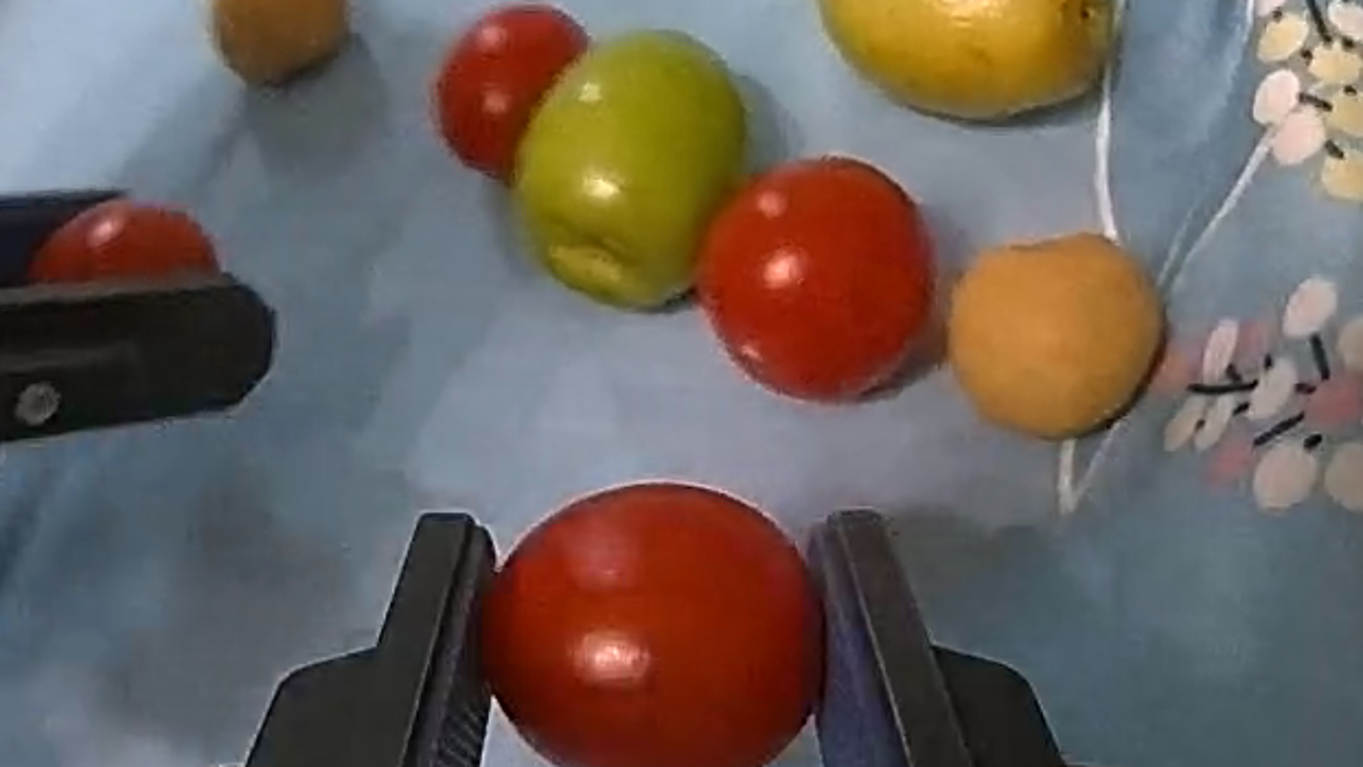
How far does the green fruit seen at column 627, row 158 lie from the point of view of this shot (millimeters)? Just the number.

182

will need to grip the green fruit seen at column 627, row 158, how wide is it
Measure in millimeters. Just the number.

29

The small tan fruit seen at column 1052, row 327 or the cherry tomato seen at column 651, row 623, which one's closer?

cherry tomato

